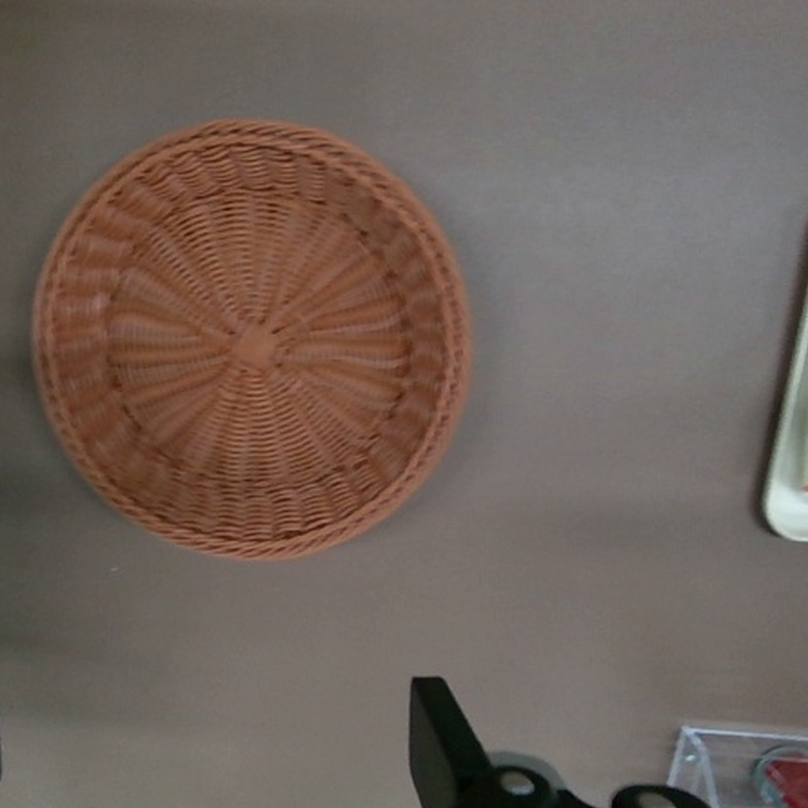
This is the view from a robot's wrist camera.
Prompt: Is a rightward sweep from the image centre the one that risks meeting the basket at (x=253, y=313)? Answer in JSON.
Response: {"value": "no"}

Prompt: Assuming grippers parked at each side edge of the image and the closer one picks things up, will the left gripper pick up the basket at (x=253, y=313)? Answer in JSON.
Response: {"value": "yes"}

